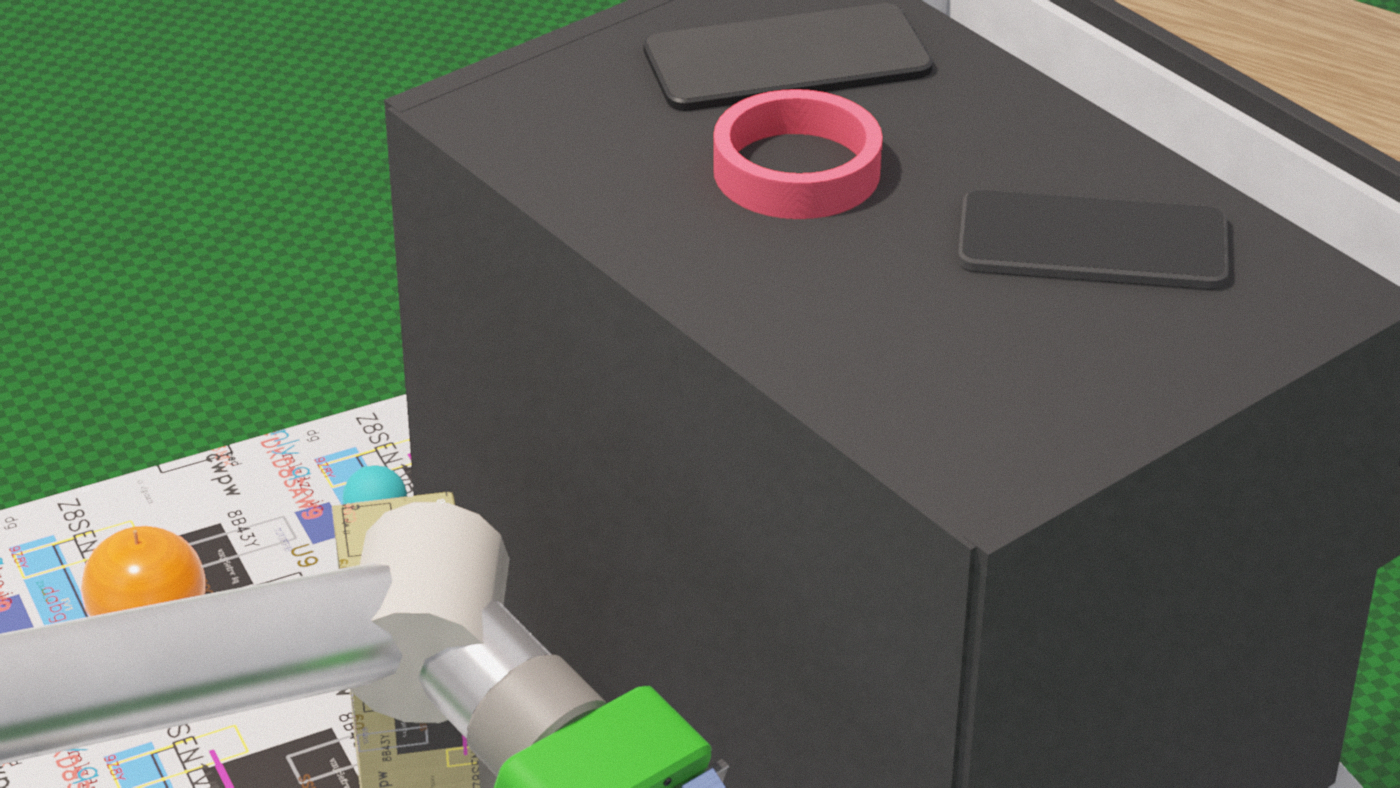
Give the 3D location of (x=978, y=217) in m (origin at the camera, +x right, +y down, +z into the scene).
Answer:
(0.151, -0.096, 1.596)

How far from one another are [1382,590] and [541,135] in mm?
1522

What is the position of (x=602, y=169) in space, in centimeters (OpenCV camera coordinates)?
(-5.5, -12.6, 164.5)

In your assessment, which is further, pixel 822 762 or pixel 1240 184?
pixel 1240 184

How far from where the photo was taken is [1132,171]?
164.6 centimetres

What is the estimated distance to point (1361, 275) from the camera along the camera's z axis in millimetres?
1569

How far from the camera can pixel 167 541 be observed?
6.035 ft

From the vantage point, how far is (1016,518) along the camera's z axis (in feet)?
4.633

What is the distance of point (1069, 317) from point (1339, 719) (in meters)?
0.354

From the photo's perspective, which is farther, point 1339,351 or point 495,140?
point 495,140

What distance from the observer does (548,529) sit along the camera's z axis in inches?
68.61

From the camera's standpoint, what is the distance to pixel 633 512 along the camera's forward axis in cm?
164.9

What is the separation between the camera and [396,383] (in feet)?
10.475

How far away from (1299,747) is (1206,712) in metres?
0.126

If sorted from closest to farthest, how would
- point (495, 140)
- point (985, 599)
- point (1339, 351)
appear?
1. point (985, 599)
2. point (1339, 351)
3. point (495, 140)

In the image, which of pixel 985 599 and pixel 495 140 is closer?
pixel 985 599

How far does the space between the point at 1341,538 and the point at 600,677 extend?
1.469 feet

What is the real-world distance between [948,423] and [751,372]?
10.6 centimetres

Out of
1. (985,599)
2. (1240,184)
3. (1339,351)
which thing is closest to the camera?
(985,599)

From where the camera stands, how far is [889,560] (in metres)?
1.456

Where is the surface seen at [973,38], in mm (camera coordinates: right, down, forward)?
(163, -212, 1756)

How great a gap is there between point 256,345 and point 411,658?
1790mm

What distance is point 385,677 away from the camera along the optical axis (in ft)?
4.944
